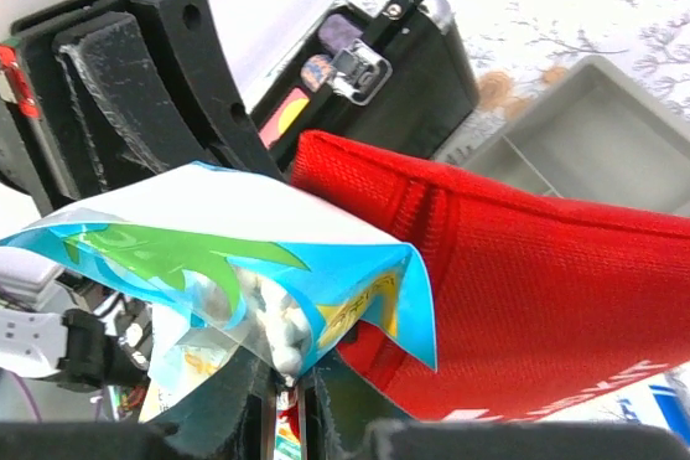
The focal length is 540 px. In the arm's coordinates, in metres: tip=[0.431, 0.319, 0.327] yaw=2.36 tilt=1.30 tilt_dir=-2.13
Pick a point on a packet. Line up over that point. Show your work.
Packet: pixel (207, 241)
Where the gripper would land: (288, 328)
Offset right in the image ≈ 0.023 m (measured parallel to the ground, though from here the point appears left of the landing spot)
Offset up in the image ≈ 0.003 m
Image right, in the arm's axes = (cos(yaw), sin(yaw)) = (cos(2.36), sin(2.36)) = (-0.710, 0.704)
Image up, in the arm's axes = (-sin(yaw), cos(yaw)) = (-0.704, -0.710)
Move = offset right × image right + offset up × image up = 0.023 × (-0.710, 0.704) + 0.003 × (-0.704, -0.710) = (-0.018, 0.014) m
Goal = tip + move = (0.431, 0.319) + (-0.018, 0.014) = (0.413, 0.333) m
Length of the move = √((-0.018)² + 0.014²) = 0.023 m
Lined up before moving (within 0.02 m)? 0.023 ≥ 0.02, so no
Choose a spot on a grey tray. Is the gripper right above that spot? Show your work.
Grey tray: pixel (597, 145)
Where the gripper would land: (288, 328)
Offset right in the image ≈ 0.054 m
Offset up in the image ≈ 0.196 m
Image right, in the arm's axes = (cos(yaw), sin(yaw)) = (cos(2.36), sin(2.36)) = (-0.710, 0.704)
Image up, in the arm's axes = (-sin(yaw), cos(yaw)) = (-0.704, -0.710)
Move = offset right × image right + offset up × image up = 0.054 × (-0.710, 0.704) + 0.196 × (-0.704, -0.710) = (-0.176, -0.101) m
Goal = tip + move = (0.431, 0.319) + (-0.176, -0.101) = (0.255, 0.218) m
Length of the move = √((-0.176)² + (-0.101)²) = 0.203 m
Lined up (within 0.02 m)? 0.203 ≥ 0.02, so no
